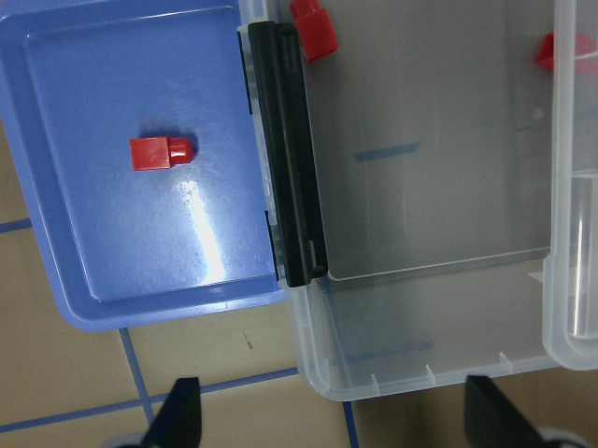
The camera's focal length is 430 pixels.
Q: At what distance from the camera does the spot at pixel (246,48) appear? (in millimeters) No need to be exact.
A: 285 mm
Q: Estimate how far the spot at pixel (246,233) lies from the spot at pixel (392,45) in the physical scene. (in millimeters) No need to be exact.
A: 252 mm
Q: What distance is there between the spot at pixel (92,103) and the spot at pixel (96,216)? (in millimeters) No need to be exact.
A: 118 mm
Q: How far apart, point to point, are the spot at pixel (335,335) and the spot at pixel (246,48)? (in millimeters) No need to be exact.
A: 346 mm
